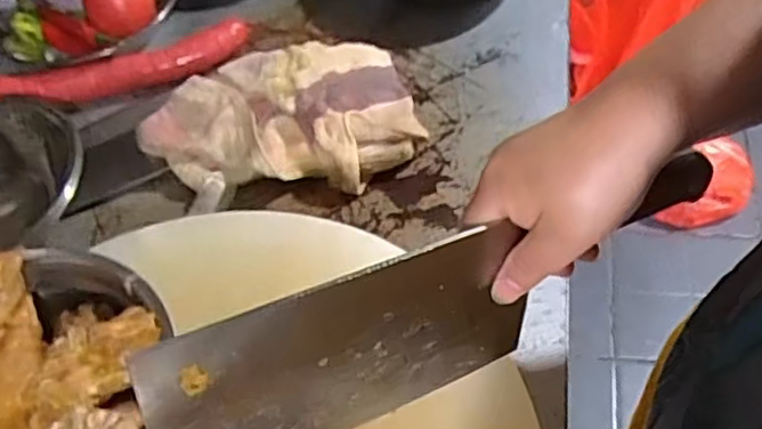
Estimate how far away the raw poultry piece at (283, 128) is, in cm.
58.8
